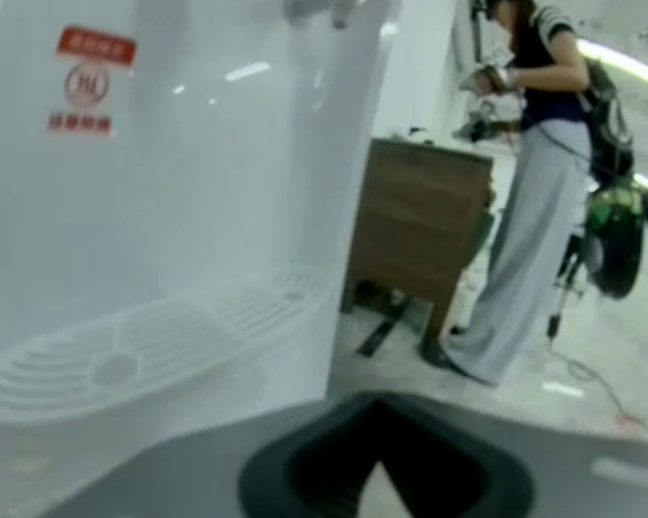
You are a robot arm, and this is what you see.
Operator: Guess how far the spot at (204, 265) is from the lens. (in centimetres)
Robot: 14.8
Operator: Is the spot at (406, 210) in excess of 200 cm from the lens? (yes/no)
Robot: No
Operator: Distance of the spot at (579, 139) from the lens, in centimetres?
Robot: 41.2
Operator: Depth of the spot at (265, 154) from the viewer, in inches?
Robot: 6.3
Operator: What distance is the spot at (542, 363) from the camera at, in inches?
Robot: 29.4
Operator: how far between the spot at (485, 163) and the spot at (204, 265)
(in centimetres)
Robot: 82.2
